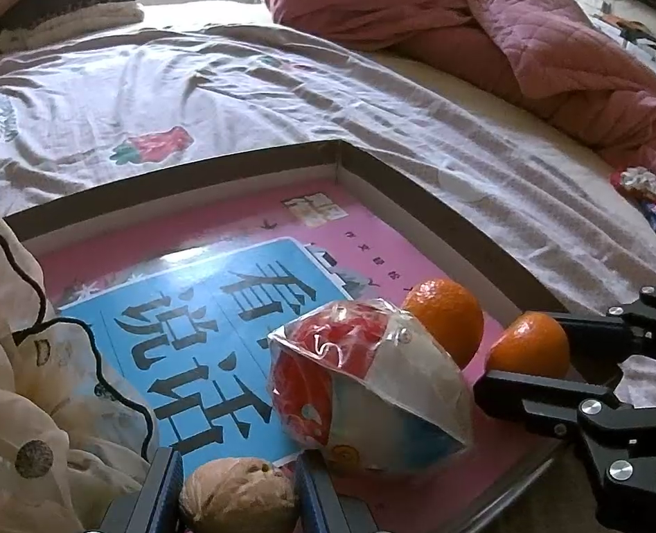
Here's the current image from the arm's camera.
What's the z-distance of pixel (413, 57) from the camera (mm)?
739
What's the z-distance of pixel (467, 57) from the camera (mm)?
673
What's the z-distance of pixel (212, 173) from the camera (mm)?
247
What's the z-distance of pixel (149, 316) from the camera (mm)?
175
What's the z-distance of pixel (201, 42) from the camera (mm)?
575
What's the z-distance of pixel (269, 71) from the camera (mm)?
472
